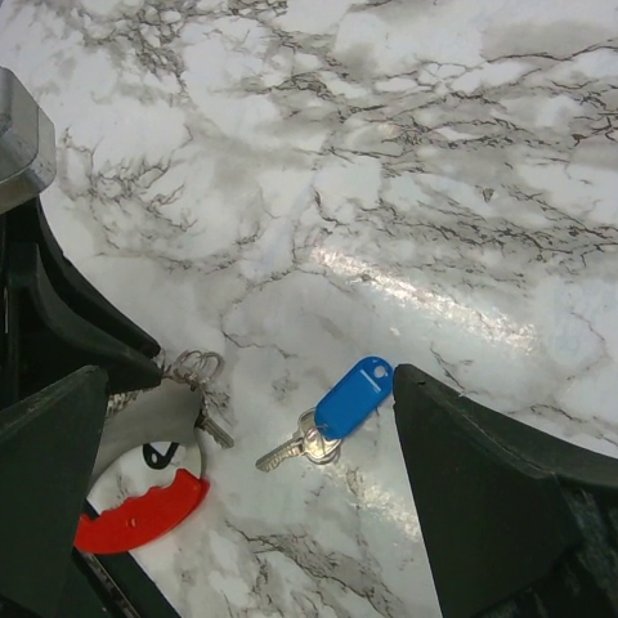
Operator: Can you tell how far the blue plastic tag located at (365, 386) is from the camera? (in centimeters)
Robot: 24.8 cm
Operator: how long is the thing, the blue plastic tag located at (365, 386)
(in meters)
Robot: 0.049 m
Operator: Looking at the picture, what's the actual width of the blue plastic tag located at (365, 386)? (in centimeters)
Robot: 2.1 cm
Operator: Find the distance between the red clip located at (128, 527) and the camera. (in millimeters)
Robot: 309 mm
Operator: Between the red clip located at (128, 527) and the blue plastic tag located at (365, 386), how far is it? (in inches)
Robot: 6.9 in
